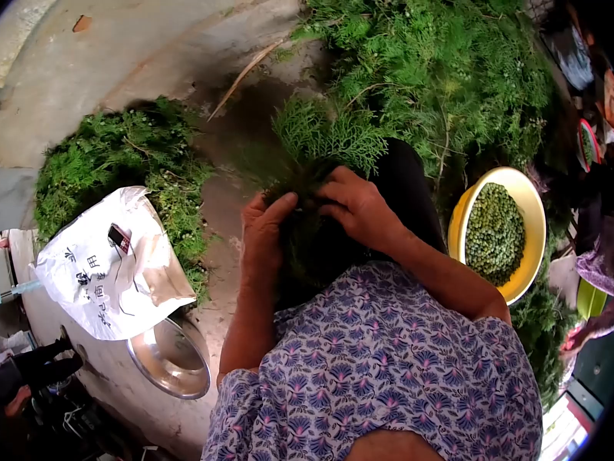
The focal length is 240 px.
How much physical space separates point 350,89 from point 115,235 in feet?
3.17

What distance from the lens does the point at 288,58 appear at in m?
0.72

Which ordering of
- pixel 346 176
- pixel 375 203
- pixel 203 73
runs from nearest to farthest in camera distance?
pixel 375 203, pixel 346 176, pixel 203 73

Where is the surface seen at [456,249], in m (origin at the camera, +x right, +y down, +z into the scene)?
(0.435, 0.056, 0.584)

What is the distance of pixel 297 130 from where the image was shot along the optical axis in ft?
0.87

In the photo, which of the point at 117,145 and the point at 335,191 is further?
the point at 117,145

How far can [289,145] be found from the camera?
27.1cm

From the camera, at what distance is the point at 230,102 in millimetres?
763

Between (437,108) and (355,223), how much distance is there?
0.58 metres

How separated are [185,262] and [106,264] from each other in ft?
1.12

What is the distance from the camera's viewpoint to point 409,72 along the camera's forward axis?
54.5 centimetres

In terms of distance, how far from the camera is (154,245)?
67.7 centimetres

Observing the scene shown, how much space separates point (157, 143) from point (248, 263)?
2.317 feet

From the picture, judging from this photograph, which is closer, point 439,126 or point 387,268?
point 387,268

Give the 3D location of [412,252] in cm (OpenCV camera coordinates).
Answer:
(12.6, 2.6, 26.1)

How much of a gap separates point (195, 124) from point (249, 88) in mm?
256

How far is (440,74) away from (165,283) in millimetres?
1138

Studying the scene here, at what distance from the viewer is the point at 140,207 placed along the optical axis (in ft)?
2.02

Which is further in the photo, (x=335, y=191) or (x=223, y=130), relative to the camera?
(x=223, y=130)

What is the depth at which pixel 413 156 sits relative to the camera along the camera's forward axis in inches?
14.05

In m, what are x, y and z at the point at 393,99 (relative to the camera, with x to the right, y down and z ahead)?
(0.262, -0.382, 0.588)

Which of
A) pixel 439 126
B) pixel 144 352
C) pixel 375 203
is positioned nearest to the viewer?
pixel 375 203

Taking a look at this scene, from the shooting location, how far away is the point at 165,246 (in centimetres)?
70.9
